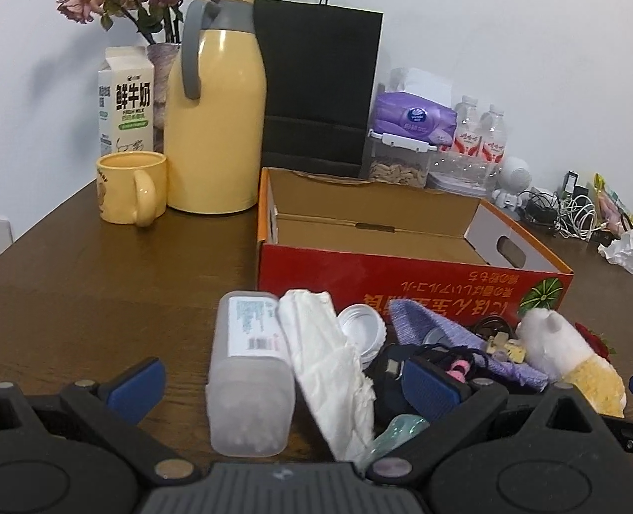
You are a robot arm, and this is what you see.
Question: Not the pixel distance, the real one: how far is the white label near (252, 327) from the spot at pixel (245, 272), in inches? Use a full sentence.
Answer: The spot at pixel (245, 272) lies at a distance from the white label near (252, 327) of about 7.1 in.

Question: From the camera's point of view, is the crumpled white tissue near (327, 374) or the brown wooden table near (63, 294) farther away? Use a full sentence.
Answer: Comparing the crumpled white tissue near (327, 374) and the brown wooden table near (63, 294), the more distant object is the brown wooden table.

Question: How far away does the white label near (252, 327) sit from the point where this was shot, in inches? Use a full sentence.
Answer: The estimated depth of the white label near (252, 327) from the camera is 7.9 in.

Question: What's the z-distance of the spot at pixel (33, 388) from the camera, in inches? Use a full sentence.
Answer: The image puts the spot at pixel (33, 388) at a depth of 7.6 in.

